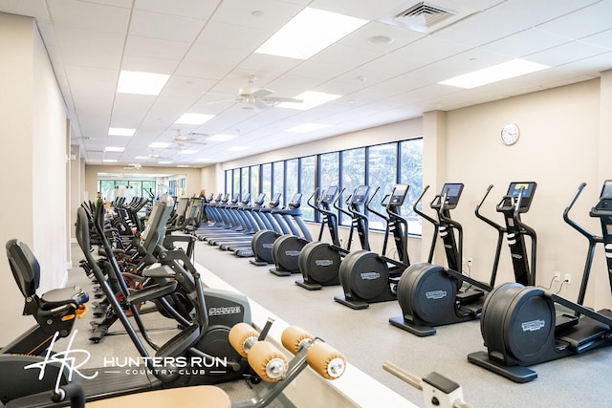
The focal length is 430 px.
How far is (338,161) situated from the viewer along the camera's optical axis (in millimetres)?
10703

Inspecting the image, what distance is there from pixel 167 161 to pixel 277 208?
32.4 ft

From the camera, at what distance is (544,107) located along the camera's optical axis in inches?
227

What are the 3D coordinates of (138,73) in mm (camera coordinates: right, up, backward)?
(-2089, 1631, -5297)

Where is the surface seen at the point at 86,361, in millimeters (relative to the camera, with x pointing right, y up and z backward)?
(-1775, -1276, -3441)

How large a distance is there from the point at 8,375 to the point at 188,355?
101 centimetres

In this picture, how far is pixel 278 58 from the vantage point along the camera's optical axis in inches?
185

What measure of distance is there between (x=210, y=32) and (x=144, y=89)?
256 cm

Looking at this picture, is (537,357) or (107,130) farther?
(107,130)

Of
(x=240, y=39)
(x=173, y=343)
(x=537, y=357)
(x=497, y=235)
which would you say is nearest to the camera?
(x=173, y=343)

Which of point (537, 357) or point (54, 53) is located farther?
point (54, 53)

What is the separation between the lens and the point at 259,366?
192cm

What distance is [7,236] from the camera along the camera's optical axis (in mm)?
3453

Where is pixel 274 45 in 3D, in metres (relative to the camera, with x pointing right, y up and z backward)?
(-0.31, 1.60, -4.30)

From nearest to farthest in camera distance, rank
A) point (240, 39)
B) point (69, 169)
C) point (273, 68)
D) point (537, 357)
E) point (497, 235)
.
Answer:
1. point (537, 357)
2. point (240, 39)
3. point (273, 68)
4. point (497, 235)
5. point (69, 169)

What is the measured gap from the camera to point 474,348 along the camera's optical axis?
3.90 metres

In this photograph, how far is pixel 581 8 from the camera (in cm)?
331

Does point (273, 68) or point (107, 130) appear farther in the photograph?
point (107, 130)

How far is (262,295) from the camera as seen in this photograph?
574cm

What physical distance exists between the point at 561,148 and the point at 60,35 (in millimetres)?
5919

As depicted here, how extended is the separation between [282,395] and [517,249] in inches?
127

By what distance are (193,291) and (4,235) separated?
1888mm

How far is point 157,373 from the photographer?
266 centimetres
